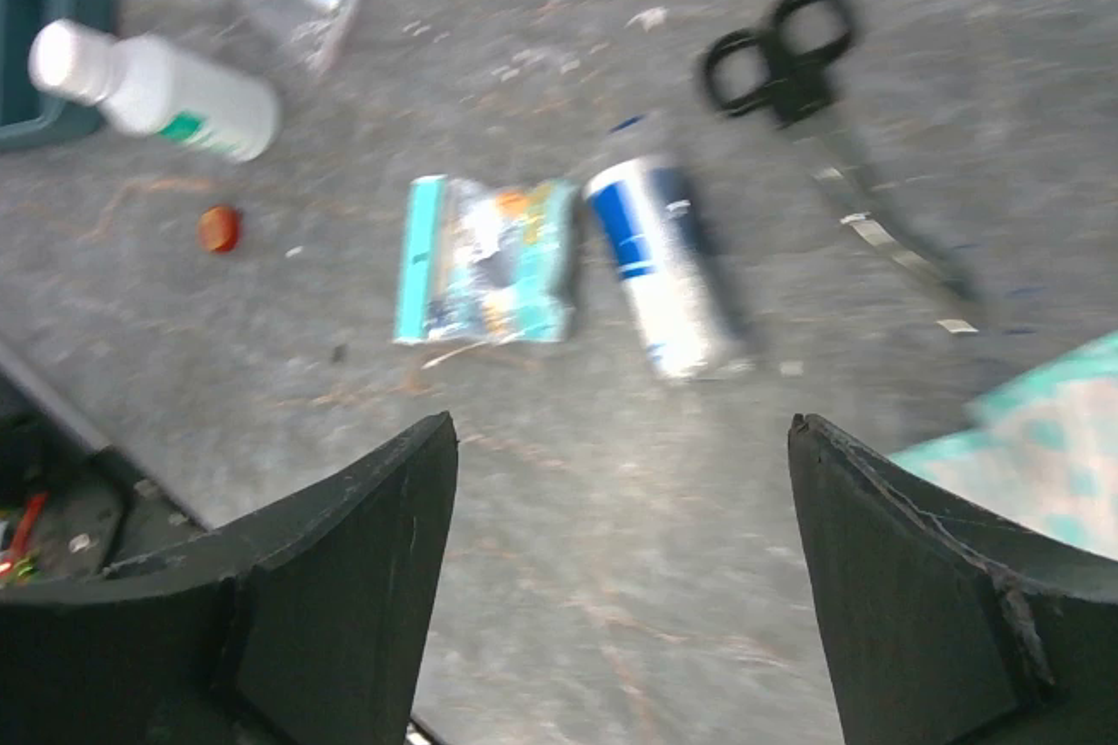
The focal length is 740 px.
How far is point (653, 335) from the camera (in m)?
0.273
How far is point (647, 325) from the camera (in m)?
0.277
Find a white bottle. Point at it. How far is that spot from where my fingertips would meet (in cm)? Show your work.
Where the fingertips would meet: pixel (620, 429), depth: about 15.0 cm
White bottle: pixel (171, 96), depth: about 34.5 cm
Forward = object depth - fingertip depth = 34.5 - 15.0 = 19.5 cm
Right of the fingertips: about -21.4 cm
Down from the fingertips: about -13.4 cm
Straight-line distance = sqrt(forward^2 + right^2 + down^2) = sqrt(19.5^2 + (-21.4)^2 + (-13.4)^2) = 31.9 cm
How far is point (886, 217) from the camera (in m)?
0.268
